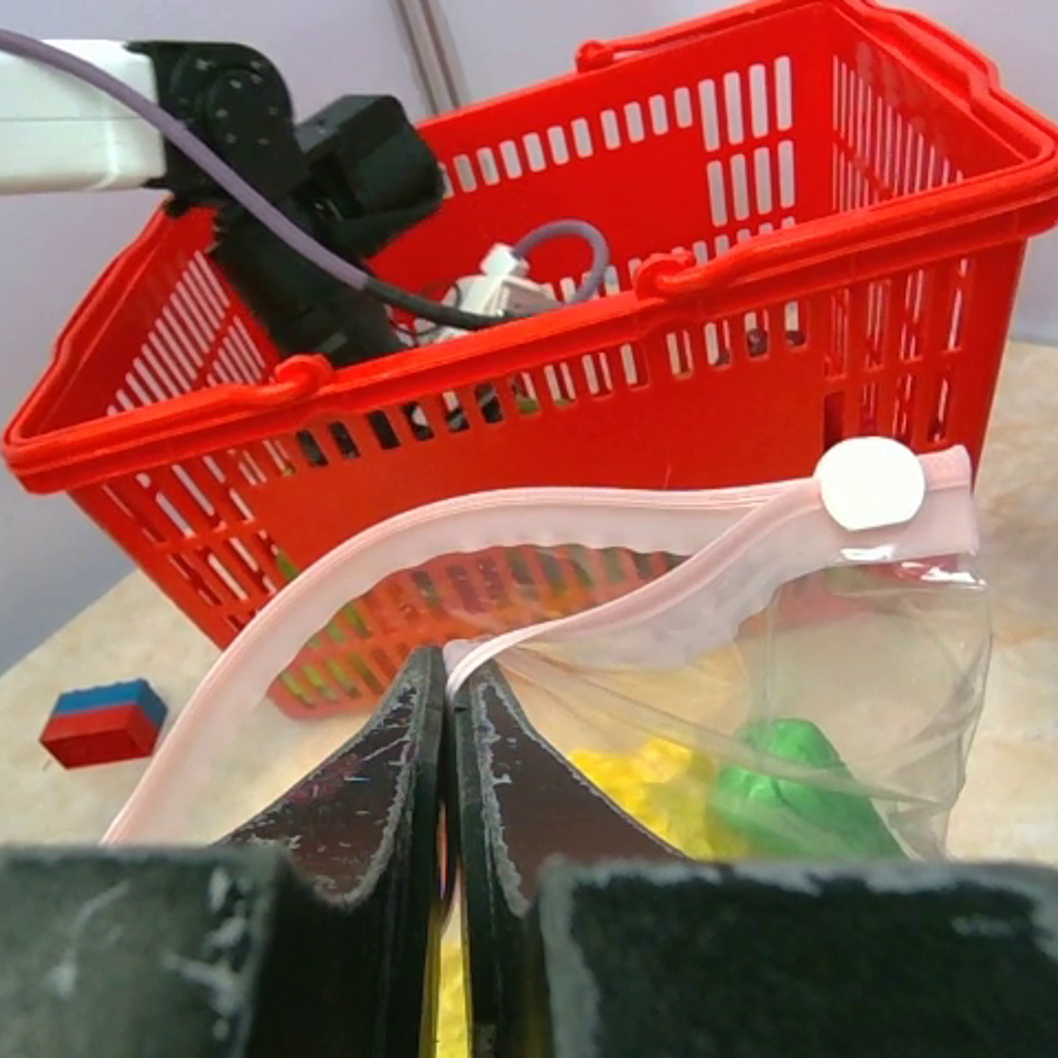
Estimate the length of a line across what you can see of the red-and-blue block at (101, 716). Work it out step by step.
True span ≈ 4.6 cm
Edge pixels: (97, 688), (109, 760)
Apparent span = √((109 − 97)² + (760 − 688)²) = 73 px
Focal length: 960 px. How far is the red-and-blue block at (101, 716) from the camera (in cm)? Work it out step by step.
Distance from the camera = focal length × true span ÷ apparent span = 960 × 4.6 ÷ 73 = 60.5 cm
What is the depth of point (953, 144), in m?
0.41
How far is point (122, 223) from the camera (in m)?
0.74
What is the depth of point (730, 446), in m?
0.42
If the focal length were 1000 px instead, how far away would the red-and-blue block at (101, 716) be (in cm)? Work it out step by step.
Distance from the camera = focal length × true span ÷ apparent span = 1000 × 4.6 ÷ 73 = 63.0 cm
